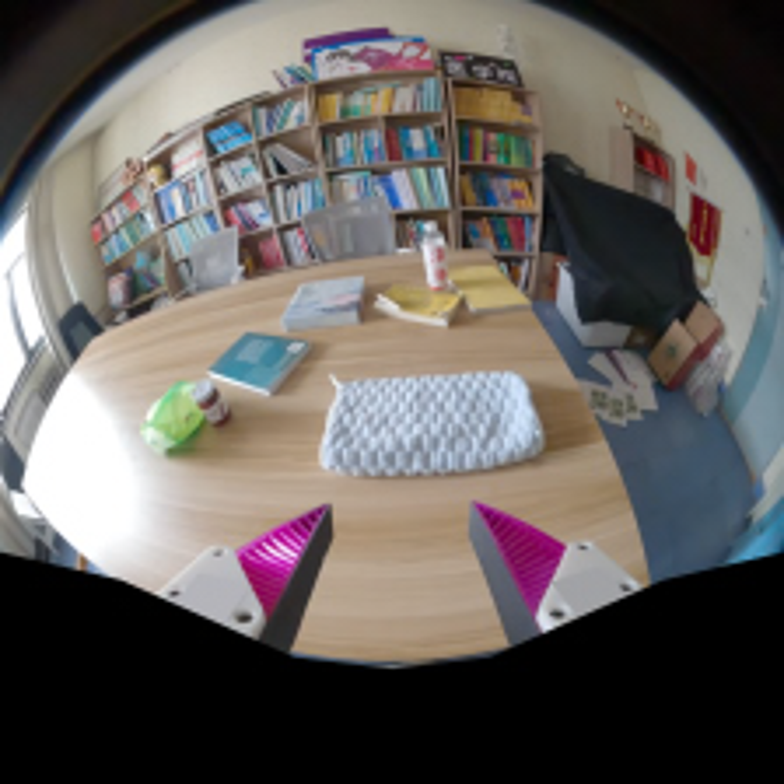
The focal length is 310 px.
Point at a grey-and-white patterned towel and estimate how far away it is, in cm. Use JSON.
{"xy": [432, 425], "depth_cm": 48.1}
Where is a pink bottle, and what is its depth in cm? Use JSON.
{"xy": [435, 257], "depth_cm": 75.6}
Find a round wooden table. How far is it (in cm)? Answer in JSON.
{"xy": [211, 491], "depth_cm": 46.7}
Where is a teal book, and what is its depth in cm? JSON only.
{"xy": [257, 362], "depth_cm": 69.2}
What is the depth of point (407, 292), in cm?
83.0
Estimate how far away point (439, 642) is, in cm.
27.9
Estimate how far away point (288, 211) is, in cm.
175.3
